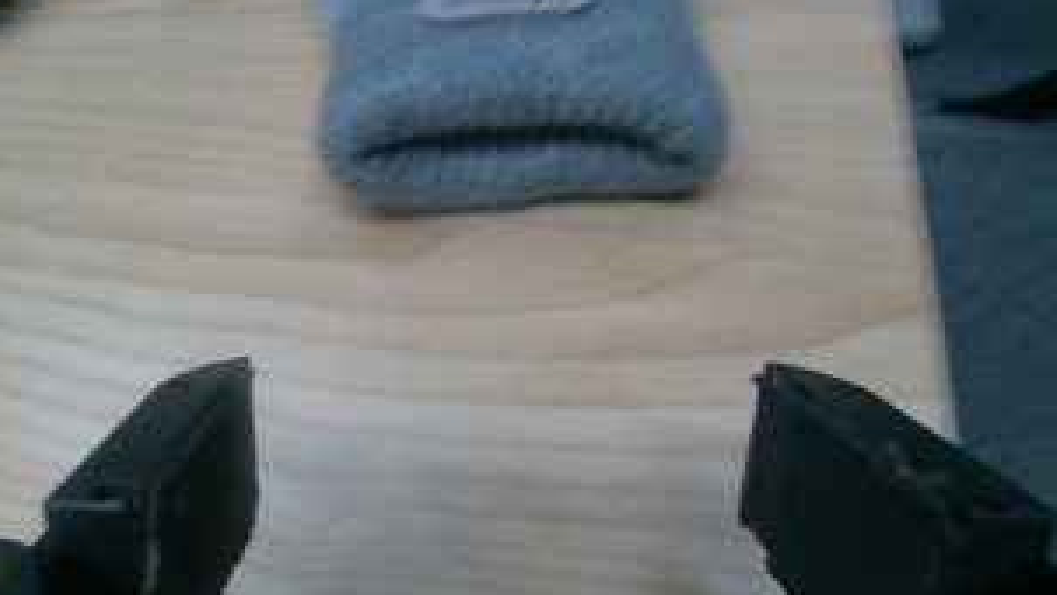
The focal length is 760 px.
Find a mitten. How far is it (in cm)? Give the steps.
Location: (523, 82)
Edge pixels: (330, 84), (715, 84)
Size in pixels = 715 - 330 = 385 px
Physical size: about 7.9 cm
Distance from the camera = focal length * physical size / size in pixels = 760 * 7.9 / 385 = 15.6 cm
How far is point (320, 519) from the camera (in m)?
0.13
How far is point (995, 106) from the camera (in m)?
1.03
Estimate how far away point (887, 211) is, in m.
0.16
